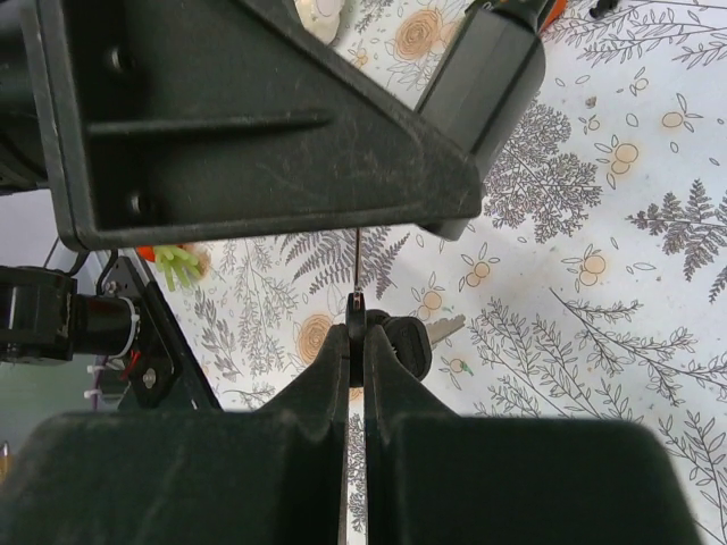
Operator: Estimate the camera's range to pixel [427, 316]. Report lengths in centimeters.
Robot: 28.1 centimeters
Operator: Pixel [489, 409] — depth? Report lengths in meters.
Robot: 0.248 meters
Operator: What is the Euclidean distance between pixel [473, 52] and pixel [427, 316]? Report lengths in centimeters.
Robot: 20.1 centimeters
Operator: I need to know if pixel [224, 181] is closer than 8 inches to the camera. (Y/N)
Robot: Y
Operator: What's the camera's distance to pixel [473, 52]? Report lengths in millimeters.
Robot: 94 millimeters
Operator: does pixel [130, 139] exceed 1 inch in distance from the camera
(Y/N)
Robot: Y
